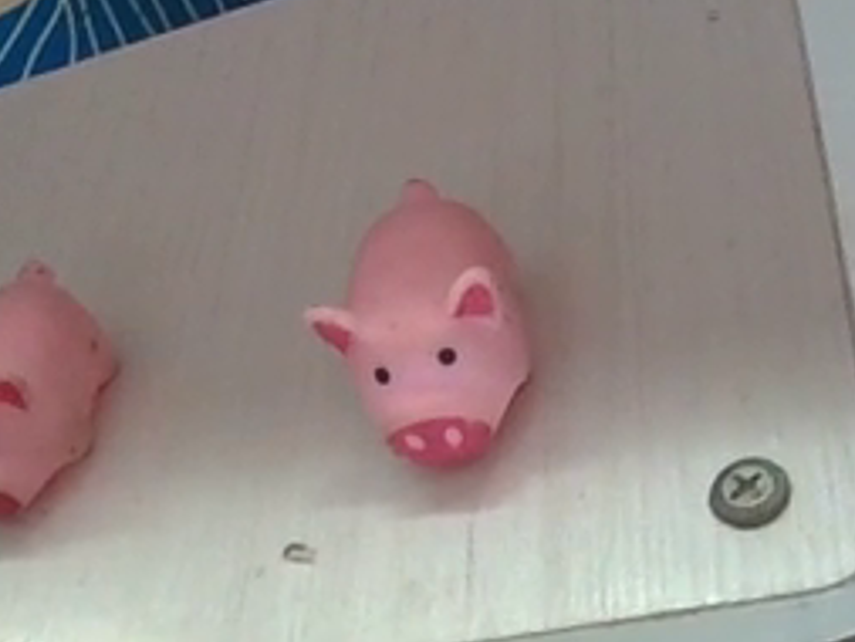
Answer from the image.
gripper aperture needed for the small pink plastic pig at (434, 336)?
Around 34 millimetres

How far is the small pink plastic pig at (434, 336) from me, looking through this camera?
Around 213 millimetres

